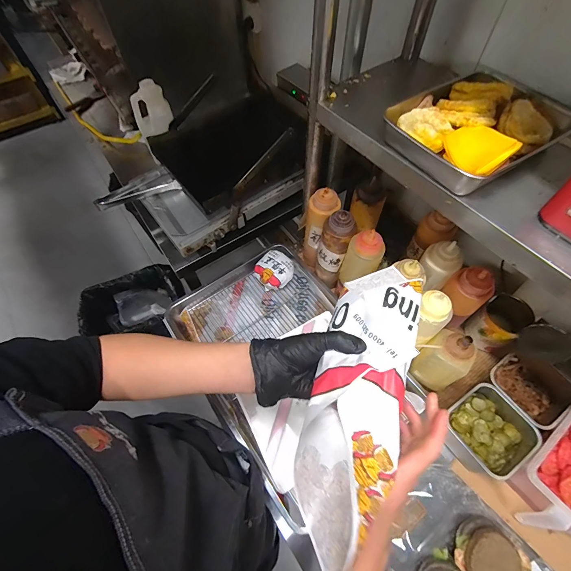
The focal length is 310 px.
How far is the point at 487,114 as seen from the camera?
0.483 m

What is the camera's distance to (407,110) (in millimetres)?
510

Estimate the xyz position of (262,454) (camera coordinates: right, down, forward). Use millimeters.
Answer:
(-48, 360, 667)

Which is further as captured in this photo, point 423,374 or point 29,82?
point 29,82

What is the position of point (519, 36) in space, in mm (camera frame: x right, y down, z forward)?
(408, -434, 547)

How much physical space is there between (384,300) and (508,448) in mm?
519

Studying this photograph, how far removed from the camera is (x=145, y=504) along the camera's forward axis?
0.874 feet

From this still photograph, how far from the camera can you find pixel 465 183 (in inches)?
17.15

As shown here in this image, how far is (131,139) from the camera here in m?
1.092

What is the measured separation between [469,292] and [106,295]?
1.261 meters

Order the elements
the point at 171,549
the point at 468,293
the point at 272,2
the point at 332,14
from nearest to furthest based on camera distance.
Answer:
the point at 171,549
the point at 332,14
the point at 468,293
the point at 272,2

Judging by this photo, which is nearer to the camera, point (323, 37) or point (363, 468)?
point (363, 468)

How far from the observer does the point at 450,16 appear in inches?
24.06

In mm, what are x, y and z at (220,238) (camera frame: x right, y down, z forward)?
(-179, -130, 859)

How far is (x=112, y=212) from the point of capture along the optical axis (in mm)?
1915

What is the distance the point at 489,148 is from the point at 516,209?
10.2 centimetres

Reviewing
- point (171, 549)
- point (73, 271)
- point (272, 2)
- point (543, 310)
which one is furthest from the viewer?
point (73, 271)

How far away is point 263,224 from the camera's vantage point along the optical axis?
3.093 ft

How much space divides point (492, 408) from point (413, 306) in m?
0.465

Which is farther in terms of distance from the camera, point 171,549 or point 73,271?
point 73,271

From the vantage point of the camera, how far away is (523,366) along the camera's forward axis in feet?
2.305

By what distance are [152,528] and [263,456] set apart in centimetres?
44.7

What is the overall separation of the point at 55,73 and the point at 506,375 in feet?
6.237
